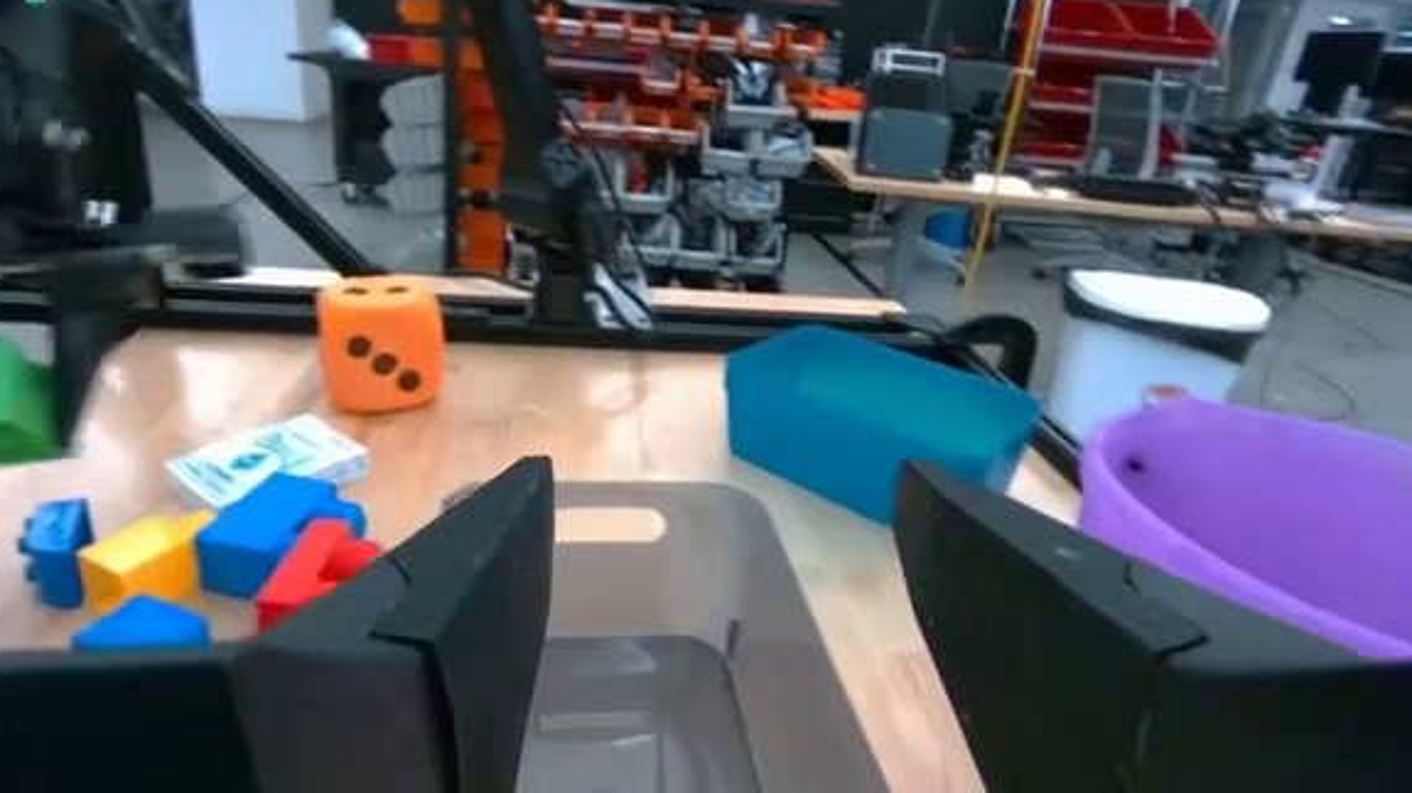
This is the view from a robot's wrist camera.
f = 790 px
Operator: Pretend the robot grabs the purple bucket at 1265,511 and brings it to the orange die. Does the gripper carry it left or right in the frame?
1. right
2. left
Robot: 2.
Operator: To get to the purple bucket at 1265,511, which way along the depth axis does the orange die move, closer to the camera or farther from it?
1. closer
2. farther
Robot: 1.
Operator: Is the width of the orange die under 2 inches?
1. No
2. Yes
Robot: 1.
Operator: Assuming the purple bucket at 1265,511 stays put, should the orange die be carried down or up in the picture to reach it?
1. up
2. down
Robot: 2.
